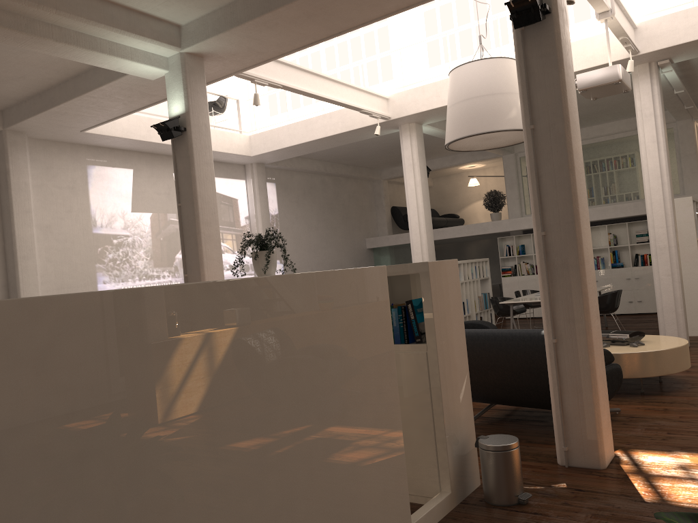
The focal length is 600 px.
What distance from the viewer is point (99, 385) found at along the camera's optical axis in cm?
235

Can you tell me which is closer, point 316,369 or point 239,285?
point 239,285

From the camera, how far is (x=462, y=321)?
5.09m

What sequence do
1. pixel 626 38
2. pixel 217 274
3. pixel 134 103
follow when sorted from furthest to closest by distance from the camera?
pixel 134 103 → pixel 626 38 → pixel 217 274

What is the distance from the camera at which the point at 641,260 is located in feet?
53.0

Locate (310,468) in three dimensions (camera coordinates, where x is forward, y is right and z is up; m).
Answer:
(3.32, -0.21, -1.14)

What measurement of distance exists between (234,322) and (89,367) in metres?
0.78

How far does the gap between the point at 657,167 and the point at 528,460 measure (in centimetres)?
700

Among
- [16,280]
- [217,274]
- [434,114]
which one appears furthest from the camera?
[434,114]

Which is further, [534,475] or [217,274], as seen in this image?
[217,274]

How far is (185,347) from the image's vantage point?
2.70 meters

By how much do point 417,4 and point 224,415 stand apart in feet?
19.4

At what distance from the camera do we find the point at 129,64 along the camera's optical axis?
7.69m

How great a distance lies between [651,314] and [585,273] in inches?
489

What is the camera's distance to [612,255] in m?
16.5

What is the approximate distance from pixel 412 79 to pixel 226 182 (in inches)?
211

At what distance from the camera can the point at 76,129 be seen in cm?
1108

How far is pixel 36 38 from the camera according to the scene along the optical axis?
6676 millimetres

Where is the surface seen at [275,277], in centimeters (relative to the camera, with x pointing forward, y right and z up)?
(323, -39, -9)

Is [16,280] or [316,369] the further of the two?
[16,280]

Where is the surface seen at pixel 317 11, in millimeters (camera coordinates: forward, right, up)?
(7136, -374, 2957)

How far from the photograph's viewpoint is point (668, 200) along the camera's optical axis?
10424mm

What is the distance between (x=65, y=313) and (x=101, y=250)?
35.8 ft
